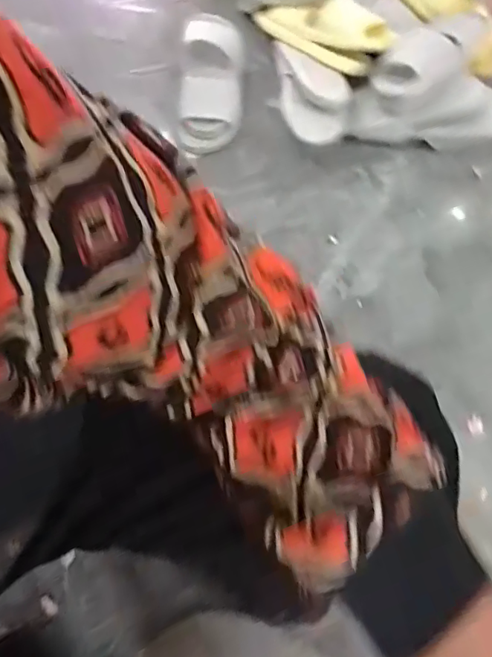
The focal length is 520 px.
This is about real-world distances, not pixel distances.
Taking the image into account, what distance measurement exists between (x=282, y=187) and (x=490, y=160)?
36.9 cm

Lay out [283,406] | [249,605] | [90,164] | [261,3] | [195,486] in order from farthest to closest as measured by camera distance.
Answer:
1. [261,3]
2. [249,605]
3. [195,486]
4. [283,406]
5. [90,164]

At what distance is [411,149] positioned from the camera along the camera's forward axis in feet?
2.739

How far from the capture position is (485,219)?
31.80 inches

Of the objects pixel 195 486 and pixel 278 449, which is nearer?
pixel 278 449

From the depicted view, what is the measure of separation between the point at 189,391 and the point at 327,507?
8.4 cm

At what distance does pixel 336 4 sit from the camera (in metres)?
0.822

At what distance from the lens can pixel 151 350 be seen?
8.87 inches

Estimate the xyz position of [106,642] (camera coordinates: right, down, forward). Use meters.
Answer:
(-0.144, 0.330, 0.662)

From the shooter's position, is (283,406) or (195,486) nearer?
(283,406)

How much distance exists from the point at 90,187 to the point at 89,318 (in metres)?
0.045

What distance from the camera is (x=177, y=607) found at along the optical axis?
2.199 ft

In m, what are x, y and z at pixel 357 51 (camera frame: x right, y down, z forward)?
(0.192, -0.481, 0.810)

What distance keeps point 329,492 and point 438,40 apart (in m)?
0.803

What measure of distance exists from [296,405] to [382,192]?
2.189 ft

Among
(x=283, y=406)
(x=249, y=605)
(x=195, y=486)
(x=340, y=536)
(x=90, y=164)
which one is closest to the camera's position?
(x=90, y=164)

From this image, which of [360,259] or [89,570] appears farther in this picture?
[360,259]

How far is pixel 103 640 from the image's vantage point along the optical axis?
26.13 inches

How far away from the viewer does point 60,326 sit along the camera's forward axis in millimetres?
180

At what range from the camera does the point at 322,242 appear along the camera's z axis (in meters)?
0.807

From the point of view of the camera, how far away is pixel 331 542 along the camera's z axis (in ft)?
0.755

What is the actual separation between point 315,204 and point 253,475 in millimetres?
633

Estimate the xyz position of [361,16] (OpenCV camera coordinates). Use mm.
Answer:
(198, -539, 796)
